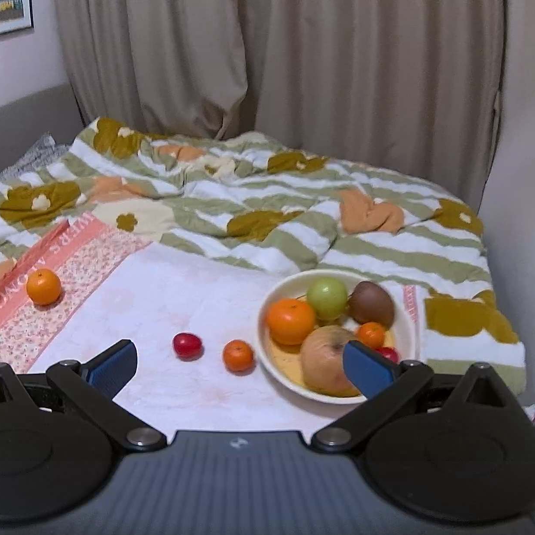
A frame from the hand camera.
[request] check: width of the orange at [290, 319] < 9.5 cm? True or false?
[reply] true
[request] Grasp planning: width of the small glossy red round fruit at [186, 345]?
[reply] 3.5 cm
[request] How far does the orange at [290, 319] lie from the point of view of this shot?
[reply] 35.9 cm
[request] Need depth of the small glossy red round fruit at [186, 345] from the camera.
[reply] 36.7 cm
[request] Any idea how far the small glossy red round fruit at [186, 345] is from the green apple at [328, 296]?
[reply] 18.0 cm
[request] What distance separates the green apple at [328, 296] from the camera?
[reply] 38.2 cm
